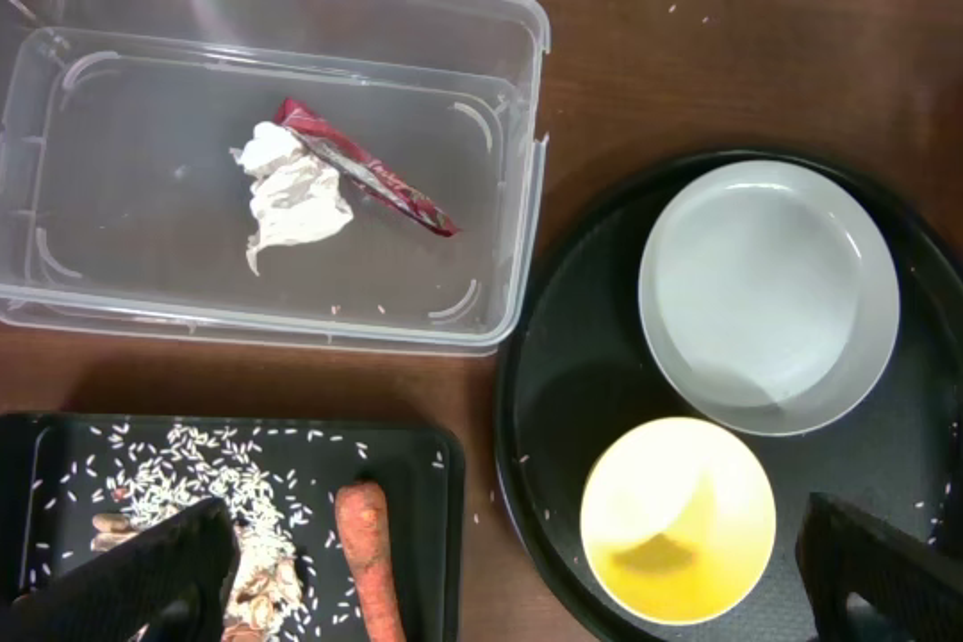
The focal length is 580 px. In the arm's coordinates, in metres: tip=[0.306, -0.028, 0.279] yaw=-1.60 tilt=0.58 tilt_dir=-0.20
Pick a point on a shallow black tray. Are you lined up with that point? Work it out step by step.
Shallow black tray: at (27, 446)
Going straight down, the gripper lands at: (470, 423)
Offset right in the image ~ -0.262 m
Offset up in the image ~ -0.015 m
Image right, in the arm's axes = (cos(yaw), sin(yaw)) = (cos(-1.60), sin(-1.60)) = (-0.029, -1.000)
Image up, in the arm's axes = (-sin(yaw), cos(yaw)) = (1.000, -0.029)
Move = offset right * image right + offset up * image up = -0.262 * (-0.029, -1.000) + (-0.015) * (1.000, -0.029) = (-0.007, 0.262) m
New position = tip + move = (0.306, -0.028) + (-0.007, 0.262) = (0.299, 0.234) m
Distance to move = sqrt((-0.007)**2 + 0.262**2) = 0.262 m
Lined up (within 0.02 m)? 0.262 >= 0.02, so no
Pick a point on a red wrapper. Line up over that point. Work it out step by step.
Red wrapper: at (320, 136)
Going straight down, the gripper lands at: (470, 423)
Offset right in the image ~ -0.098 m
Offset up in the image ~ 0.175 m
Image right, in the arm's axes = (cos(yaw), sin(yaw)) = (cos(-1.60), sin(-1.60)) = (-0.029, -1.000)
Image up, in the arm's axes = (-sin(yaw), cos(yaw)) = (1.000, -0.029)
Move = offset right * image right + offset up * image up = -0.098 * (-0.029, -1.000) + 0.175 * (1.000, -0.029) = (0.178, 0.093) m
New position = tip + move = (0.306, -0.028) + (0.178, 0.093) = (0.484, 0.065) m
Distance to move = sqrt(0.178**2 + 0.093**2) = 0.201 m
Lined up already (within 0.02 m)? 0.201 >= 0.02, so no
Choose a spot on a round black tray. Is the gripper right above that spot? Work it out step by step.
Round black tray: at (910, 457)
Going straight down, the gripper lands at: (470, 423)
Offset right in the image ~ 0.313 m
Offset up in the image ~ -0.022 m
Image right, in the arm's axes = (cos(yaw), sin(yaw)) = (cos(-1.60), sin(-1.60)) = (-0.029, -1.000)
Image up, in the arm's axes = (-sin(yaw), cos(yaw)) = (1.000, -0.029)
Move = offset right * image right + offset up * image up = 0.313 * (-0.029, -1.000) + (-0.022) * (1.000, -0.029) = (-0.031, -0.312) m
New position = tip + move = (0.306, -0.028) + (-0.031, -0.312) = (0.275, -0.340) m
Distance to move = sqrt((-0.031)**2 + (-0.312)**2) = 0.314 m
Lined up (within 0.02 m)? 0.314 >= 0.02, so no
